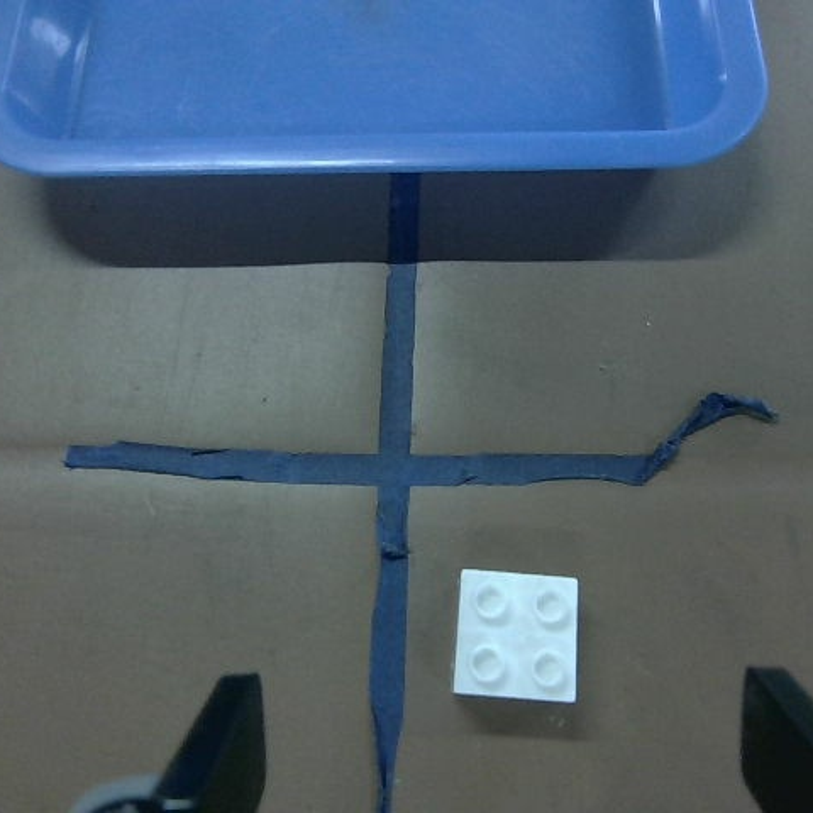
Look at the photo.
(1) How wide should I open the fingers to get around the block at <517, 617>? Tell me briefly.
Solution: The width of the block at <517, 617> is 3.1cm.
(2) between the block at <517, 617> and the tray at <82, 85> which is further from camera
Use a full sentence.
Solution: Ranking the block at <517, 617> and the tray at <82, 85> by depth, the farther comes out as the tray.
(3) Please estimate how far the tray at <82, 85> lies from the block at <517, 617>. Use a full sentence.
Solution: The segment joining the tray at <82, 85> and the block at <517, 617> has a length of 24.9cm.
